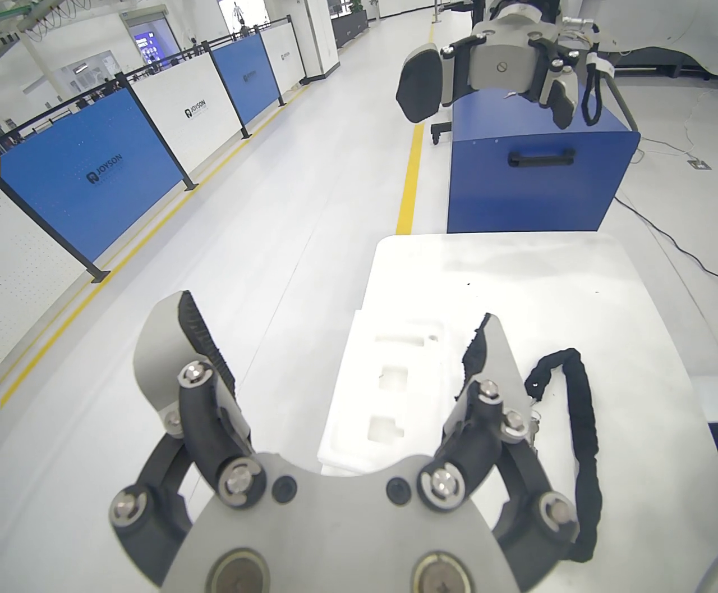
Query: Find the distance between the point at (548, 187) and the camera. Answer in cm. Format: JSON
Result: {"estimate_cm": 65.9}
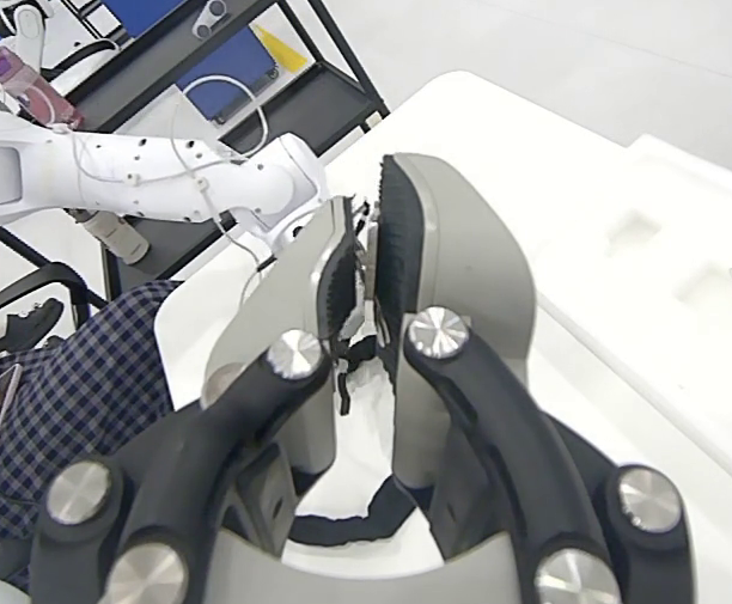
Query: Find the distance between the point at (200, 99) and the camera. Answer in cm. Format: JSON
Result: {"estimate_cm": 238.8}
